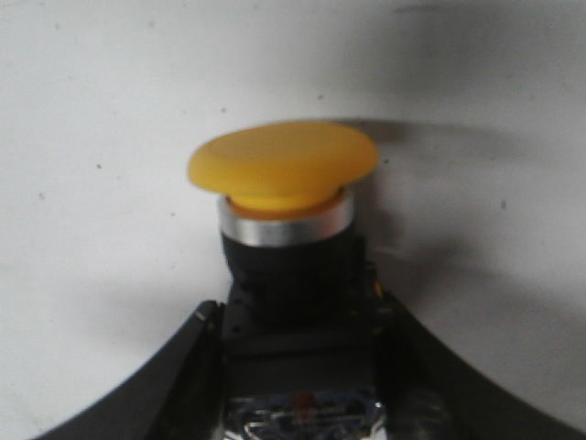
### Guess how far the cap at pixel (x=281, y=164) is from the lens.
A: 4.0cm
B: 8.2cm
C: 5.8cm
B

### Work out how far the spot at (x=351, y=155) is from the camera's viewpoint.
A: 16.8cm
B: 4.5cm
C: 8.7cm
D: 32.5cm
C

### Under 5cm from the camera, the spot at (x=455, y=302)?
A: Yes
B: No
B

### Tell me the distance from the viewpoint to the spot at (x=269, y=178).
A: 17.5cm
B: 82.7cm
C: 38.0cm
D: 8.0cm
D

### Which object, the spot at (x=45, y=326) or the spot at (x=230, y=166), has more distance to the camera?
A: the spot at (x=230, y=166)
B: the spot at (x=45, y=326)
B

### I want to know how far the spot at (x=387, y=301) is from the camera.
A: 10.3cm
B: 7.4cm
A

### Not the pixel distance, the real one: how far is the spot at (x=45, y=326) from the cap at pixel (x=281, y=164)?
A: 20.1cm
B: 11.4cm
B

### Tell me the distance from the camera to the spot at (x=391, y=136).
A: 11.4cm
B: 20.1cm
A

